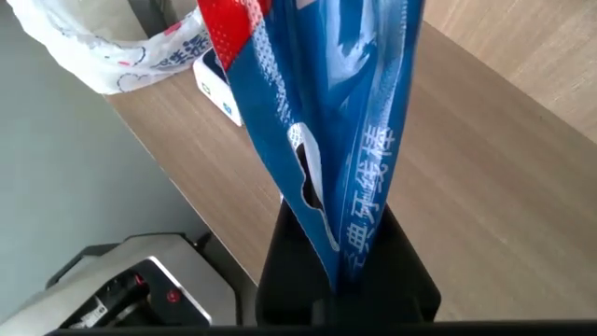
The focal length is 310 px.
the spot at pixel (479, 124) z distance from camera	45 cm
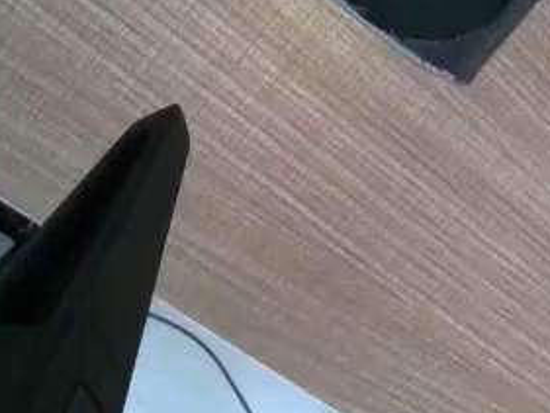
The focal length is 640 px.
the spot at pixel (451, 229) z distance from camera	25 cm
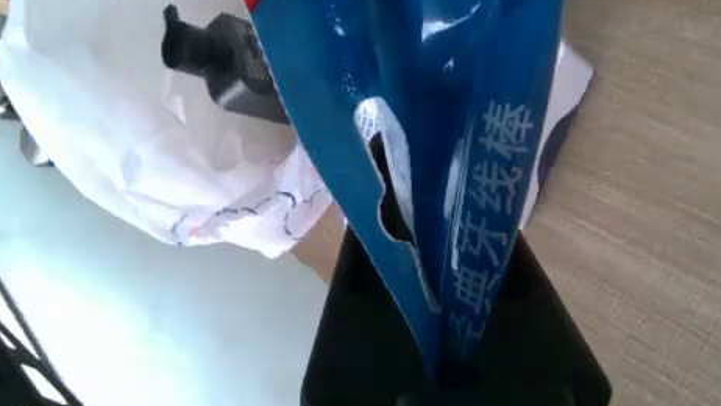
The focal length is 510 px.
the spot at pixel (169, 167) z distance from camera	41 cm
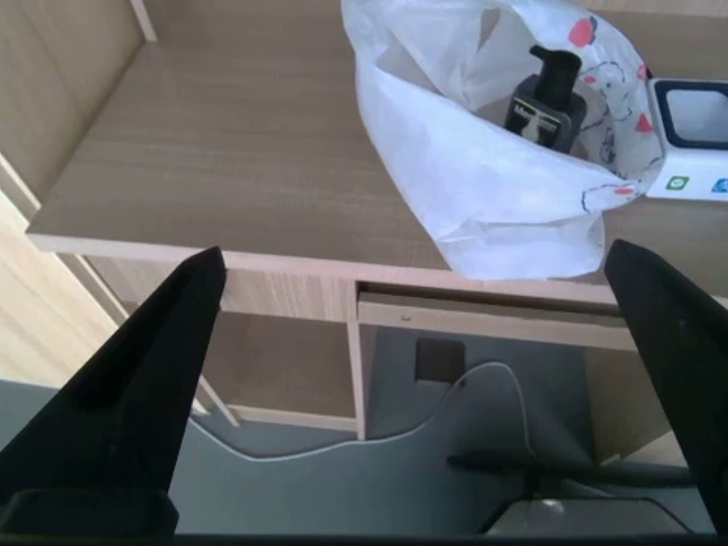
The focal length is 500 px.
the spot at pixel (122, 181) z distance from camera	52 cm
